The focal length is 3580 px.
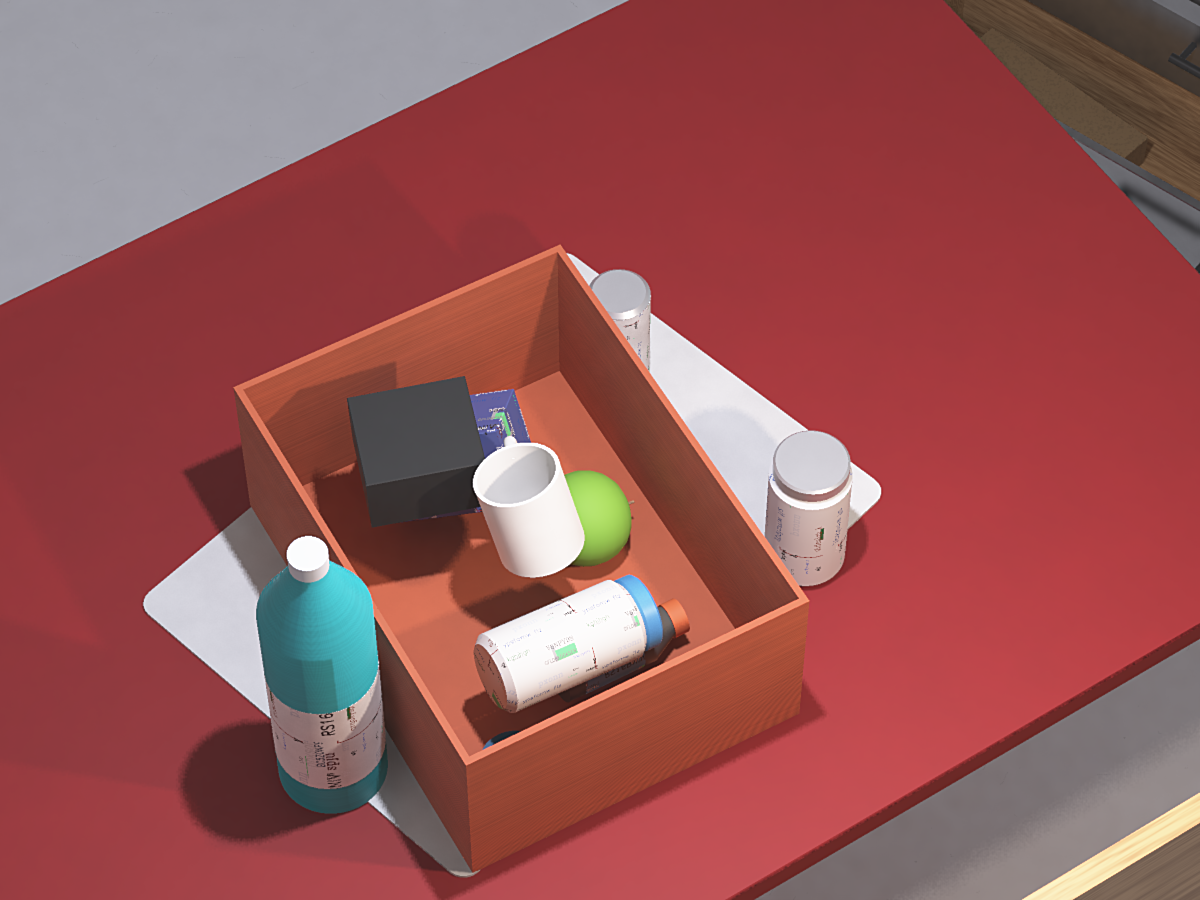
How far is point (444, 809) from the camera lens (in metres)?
2.819

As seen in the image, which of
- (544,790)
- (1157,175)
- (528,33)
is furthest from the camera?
(528,33)

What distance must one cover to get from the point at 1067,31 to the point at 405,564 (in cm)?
143.2

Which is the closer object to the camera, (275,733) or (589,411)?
(275,733)

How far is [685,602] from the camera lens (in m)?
2.964

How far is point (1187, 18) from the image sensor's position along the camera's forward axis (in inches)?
149.54

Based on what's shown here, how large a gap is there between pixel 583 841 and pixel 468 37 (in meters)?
1.814

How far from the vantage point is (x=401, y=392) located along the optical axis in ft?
9.456

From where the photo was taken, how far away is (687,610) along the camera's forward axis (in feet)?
9.709

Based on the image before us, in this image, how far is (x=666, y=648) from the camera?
2938 millimetres

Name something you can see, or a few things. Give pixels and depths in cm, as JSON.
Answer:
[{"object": "jar", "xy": [567, 643], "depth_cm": 280.5}]

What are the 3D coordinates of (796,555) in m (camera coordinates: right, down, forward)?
(0.161, 0.086, 2.934)

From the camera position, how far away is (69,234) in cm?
427.3

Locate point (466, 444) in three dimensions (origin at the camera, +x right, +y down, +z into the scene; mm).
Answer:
(-106, -4, 2848)

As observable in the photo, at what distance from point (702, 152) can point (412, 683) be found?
72.0 cm

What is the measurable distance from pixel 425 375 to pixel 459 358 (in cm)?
3.2

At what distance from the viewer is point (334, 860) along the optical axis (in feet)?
9.293

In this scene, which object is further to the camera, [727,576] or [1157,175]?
[1157,175]
